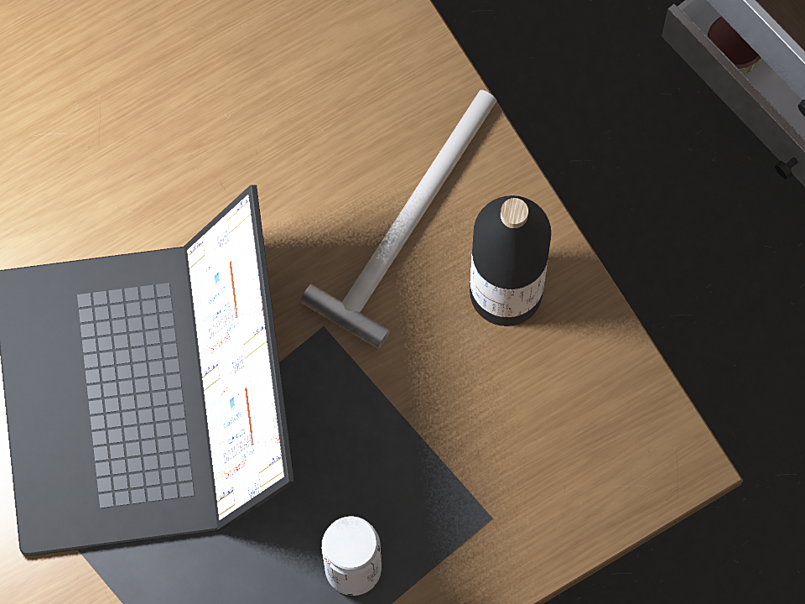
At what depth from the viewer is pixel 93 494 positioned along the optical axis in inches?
137.42

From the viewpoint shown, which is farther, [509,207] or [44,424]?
[44,424]

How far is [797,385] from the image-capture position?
13.931ft

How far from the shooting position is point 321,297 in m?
3.543

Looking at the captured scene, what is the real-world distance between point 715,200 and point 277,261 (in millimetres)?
963

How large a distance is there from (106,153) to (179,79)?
129mm

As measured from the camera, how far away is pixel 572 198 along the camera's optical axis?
4326 mm

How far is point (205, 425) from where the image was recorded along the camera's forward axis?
11.522 ft

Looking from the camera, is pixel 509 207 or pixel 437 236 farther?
pixel 437 236

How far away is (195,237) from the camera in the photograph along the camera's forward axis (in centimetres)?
354.2

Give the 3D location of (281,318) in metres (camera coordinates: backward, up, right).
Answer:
(-3.563, -0.020, -0.145)

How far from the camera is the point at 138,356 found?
3536 millimetres

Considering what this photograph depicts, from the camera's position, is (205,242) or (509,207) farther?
(205,242)

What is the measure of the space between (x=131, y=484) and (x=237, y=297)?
0.264 m

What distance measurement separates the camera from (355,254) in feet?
11.763

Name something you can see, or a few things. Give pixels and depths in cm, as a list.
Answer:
- hammer [398,233]: 356.6 cm
- jar [351,555]: 332.8 cm

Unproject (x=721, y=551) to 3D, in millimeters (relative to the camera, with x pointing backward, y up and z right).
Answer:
(-4179, -351, 449)

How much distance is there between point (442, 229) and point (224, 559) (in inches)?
18.88
